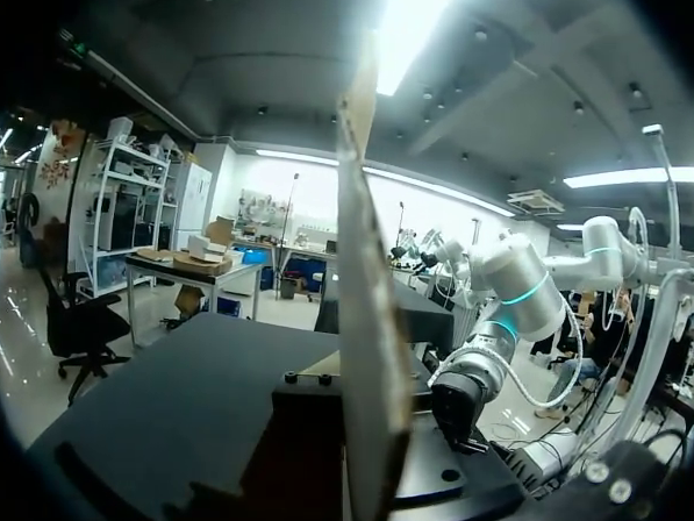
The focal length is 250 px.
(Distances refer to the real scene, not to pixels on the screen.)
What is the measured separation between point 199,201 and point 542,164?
6.118 meters

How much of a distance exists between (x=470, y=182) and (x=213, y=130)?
528.9 cm

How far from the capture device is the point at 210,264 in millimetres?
1264

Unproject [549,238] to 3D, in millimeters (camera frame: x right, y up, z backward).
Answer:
(4987, 565, -4522)

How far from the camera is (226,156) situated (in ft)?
12.937

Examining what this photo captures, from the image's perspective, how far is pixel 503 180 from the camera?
4675 millimetres

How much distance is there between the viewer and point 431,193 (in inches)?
196.29

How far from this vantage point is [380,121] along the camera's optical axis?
372.2 centimetres

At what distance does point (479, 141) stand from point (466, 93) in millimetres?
1635

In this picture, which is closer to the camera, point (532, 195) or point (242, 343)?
point (242, 343)

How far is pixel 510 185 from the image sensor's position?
15.335 ft

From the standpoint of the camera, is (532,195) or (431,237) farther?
(532,195)

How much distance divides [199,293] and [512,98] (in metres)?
3.985

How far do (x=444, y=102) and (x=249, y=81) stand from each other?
2.817 meters

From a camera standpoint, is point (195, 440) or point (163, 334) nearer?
point (195, 440)

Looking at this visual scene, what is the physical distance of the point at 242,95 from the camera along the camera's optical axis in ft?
10.376

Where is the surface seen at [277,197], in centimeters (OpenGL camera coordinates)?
(-138.6, 126.2, -463.0)

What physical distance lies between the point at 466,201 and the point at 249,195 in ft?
15.597

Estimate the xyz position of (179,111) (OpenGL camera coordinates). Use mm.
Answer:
(-2681, 2401, -2677)

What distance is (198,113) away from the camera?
2.969 metres

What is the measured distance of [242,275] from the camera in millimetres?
1640

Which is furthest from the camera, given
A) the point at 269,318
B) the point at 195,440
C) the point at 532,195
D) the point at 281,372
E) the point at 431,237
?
the point at 532,195

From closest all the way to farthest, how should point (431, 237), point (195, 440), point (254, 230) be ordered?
point (195, 440) < point (431, 237) < point (254, 230)
